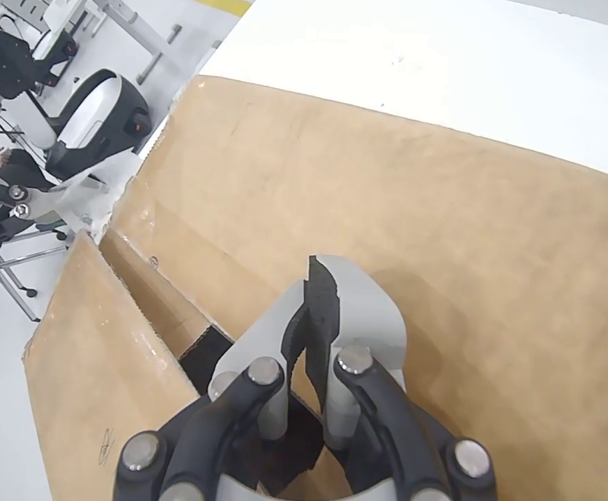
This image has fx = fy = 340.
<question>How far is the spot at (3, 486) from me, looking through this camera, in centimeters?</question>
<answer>Its depth is about 165.2 centimeters.</answer>
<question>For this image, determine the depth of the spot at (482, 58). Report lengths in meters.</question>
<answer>0.299 meters.</answer>
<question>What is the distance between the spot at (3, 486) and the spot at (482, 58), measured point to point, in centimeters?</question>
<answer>It's about 268.0 centimeters.</answer>
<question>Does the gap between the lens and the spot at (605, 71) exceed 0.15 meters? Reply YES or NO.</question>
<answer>YES</answer>
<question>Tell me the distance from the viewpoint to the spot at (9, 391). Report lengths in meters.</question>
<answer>That's 1.963 meters.</answer>
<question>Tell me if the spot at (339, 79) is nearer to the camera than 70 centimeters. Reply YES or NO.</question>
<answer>YES</answer>
